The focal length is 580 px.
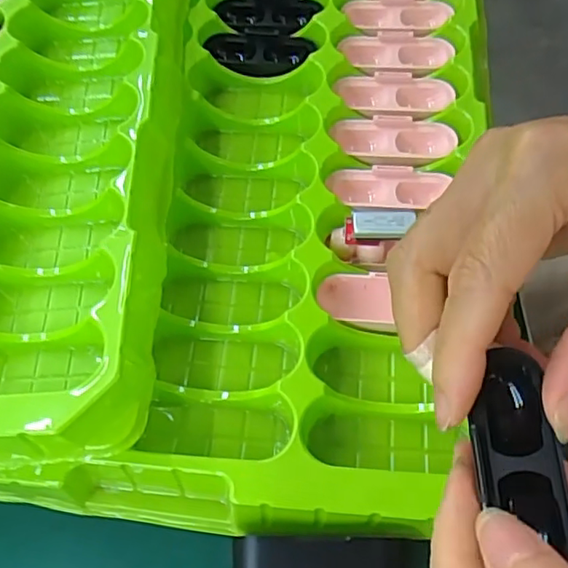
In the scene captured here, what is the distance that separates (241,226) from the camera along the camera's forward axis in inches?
11.60

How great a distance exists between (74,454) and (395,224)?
164 millimetres

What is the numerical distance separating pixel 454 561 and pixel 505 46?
1.479 metres

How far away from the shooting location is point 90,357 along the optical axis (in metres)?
0.235

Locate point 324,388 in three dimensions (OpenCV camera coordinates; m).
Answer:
(0.016, 0.041, 0.229)

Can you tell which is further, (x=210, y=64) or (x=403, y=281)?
(x=210, y=64)

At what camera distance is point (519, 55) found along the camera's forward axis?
1397mm

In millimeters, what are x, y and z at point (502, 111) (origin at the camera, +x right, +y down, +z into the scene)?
(500, -397, 1334)

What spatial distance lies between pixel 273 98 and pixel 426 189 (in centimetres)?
10.9

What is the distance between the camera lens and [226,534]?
0.748ft

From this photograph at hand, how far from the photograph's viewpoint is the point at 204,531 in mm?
230

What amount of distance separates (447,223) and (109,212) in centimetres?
15.6

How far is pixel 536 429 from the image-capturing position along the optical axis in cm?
16.2

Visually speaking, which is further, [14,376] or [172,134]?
[172,134]

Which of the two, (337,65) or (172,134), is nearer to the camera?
(172,134)

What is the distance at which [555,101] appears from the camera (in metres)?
1.353

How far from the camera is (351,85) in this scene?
1.052 feet

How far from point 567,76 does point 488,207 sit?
1.441m

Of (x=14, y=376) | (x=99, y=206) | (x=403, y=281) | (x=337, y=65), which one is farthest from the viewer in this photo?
(x=337, y=65)

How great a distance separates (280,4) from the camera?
0.353m

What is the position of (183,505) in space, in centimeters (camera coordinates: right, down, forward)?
(-4.0, 8.9, 23.1)

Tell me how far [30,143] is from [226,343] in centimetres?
14.6

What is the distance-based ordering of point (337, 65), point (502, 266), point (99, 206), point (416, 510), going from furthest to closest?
point (337, 65), point (99, 206), point (416, 510), point (502, 266)
